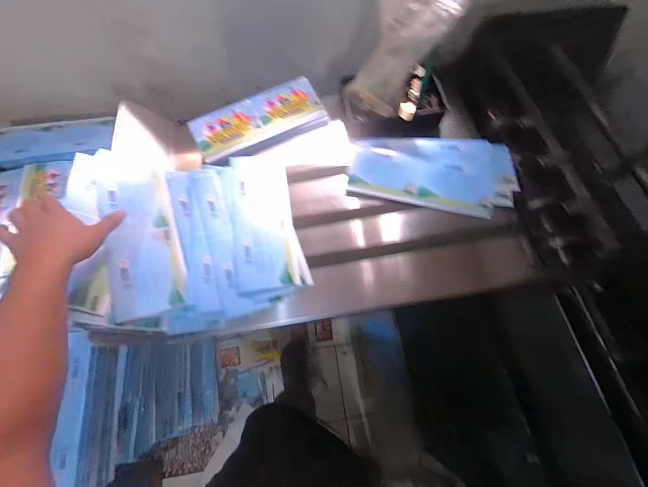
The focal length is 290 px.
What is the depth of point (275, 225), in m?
0.583
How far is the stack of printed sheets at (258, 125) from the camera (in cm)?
68.6
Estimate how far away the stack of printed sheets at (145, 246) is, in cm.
52.9
